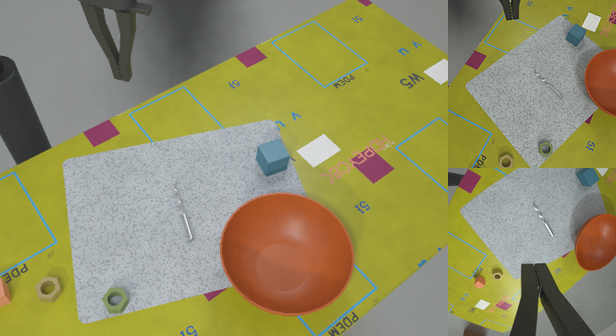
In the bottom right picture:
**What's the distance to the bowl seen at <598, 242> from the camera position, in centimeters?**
~41.3cm.

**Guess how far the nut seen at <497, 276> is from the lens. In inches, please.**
~16.3in.

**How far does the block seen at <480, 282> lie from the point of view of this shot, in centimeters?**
~38.8cm.

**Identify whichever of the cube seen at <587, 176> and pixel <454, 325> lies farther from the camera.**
Pixel <454, 325>.

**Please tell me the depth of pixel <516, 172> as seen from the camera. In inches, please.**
~10.7in.

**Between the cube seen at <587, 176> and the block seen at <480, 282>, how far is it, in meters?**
~0.455m.

